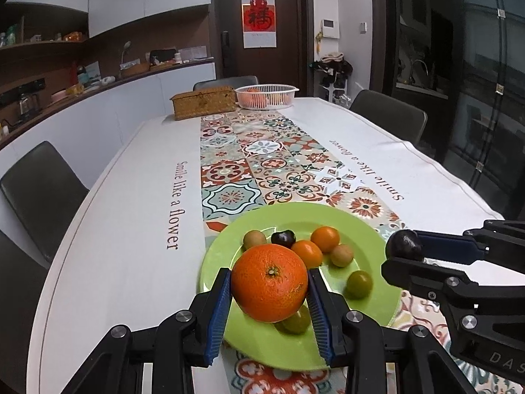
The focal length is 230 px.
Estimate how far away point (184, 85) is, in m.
1.475
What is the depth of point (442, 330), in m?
0.170
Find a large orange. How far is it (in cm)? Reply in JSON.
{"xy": [270, 276], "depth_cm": 9.9}
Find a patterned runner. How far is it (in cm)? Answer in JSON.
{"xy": [257, 159], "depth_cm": 47.3}
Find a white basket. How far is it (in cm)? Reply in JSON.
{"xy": [257, 96], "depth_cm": 80.7}
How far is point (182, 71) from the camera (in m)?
1.399
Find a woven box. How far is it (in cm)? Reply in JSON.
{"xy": [207, 101], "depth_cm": 78.4}
